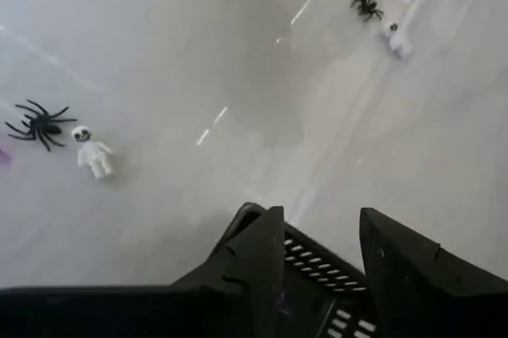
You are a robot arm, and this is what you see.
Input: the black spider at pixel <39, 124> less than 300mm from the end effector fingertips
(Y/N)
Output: Y
